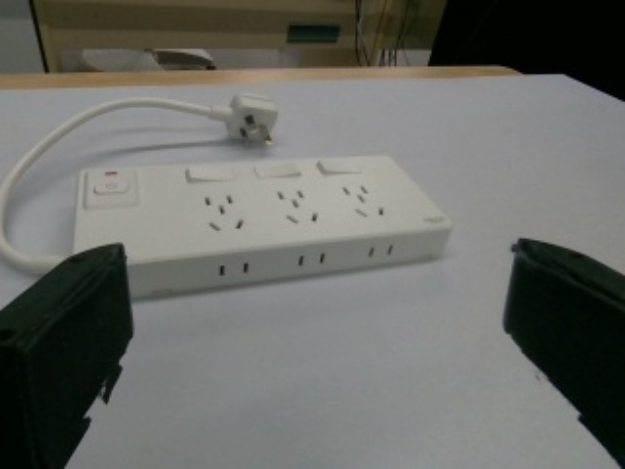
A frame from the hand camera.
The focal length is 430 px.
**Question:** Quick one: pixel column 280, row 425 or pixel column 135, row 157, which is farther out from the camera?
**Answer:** Pixel column 135, row 157.

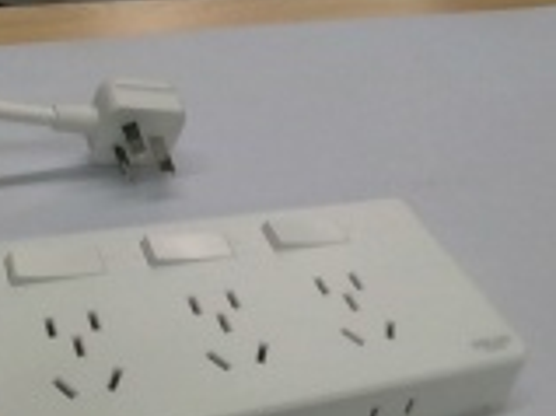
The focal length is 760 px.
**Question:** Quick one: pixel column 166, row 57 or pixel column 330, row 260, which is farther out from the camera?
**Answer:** Pixel column 166, row 57.

